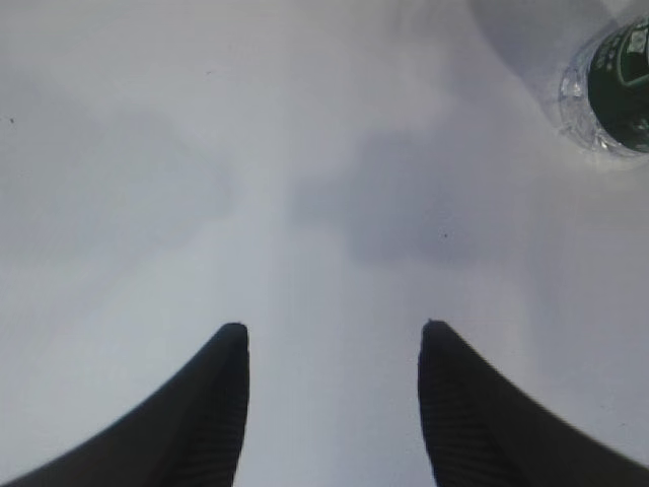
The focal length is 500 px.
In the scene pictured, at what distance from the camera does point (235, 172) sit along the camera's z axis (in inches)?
9.35

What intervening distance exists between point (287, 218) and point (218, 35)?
92mm

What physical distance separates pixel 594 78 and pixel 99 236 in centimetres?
23.4

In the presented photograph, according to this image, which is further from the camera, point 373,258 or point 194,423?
point 373,258

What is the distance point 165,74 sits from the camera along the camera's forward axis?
0.768 feet

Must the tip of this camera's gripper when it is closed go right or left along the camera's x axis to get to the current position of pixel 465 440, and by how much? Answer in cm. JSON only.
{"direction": "right", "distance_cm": 2.2}

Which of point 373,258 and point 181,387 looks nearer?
point 181,387

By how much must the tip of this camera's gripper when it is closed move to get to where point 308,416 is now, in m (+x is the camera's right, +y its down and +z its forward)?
(-0.010, 0.059, 0.120)

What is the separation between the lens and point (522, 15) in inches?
9.97

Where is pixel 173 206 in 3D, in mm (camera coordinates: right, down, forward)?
(-71, -10, 234)

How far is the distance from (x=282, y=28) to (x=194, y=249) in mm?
113

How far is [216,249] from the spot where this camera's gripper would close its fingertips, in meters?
0.130

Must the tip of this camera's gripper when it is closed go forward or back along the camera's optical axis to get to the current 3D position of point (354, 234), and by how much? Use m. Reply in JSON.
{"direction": "forward", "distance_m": 0.123}

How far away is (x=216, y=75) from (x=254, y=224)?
0.238ft

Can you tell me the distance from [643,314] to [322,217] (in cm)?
17.3

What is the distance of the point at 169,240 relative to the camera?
234 millimetres

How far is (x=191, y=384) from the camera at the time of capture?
0.290 ft

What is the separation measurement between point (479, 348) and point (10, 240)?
226 mm

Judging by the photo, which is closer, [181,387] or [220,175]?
[181,387]

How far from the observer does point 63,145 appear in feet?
0.751

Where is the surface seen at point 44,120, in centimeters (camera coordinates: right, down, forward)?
(-12.7, -4.8, 22.8)

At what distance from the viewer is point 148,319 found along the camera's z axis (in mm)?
233

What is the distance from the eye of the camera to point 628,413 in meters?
0.258

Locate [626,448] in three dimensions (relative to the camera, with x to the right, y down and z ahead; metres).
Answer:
(0.155, 0.114, 0.258)

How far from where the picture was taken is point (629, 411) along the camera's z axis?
0.258 meters
